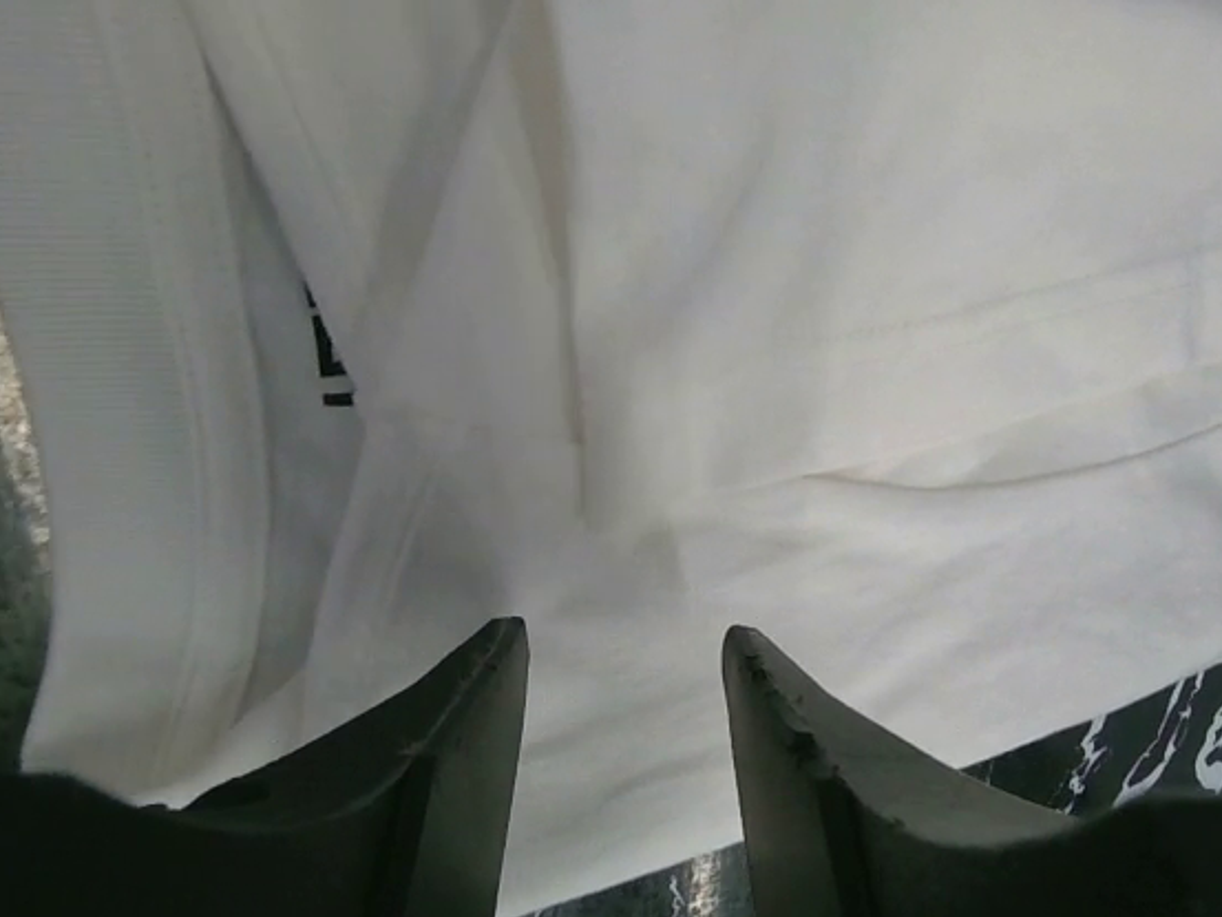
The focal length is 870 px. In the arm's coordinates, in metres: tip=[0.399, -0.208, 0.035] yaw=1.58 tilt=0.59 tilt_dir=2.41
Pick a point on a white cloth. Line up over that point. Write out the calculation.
White cloth: pixel (889, 332)
Where the gripper would land: (602, 622)
Gap right in the picture ≈ 0.054 m
Gap up in the picture ≈ 0.050 m
Picture right, in the arm's axes = (cos(yaw), sin(yaw)) = (cos(1.58), sin(1.58)) = (-0.009, 1.000)
Picture up, in the arm's axes = (-sin(yaw), cos(yaw)) = (-1.000, -0.009)
Move = gap right · picture right + gap up · picture up = 0.054 · (-0.009, 1.000) + 0.050 · (-1.000, -0.009) = (-0.050, 0.054) m
Goal = tip + move = (0.399, -0.208) + (-0.050, 0.054) = (0.349, -0.154) m
Length of the move = √((-0.050)² + 0.054²) = 0.074 m
Lined up already (within 0.02 m)? 0.074 ≥ 0.02, so no
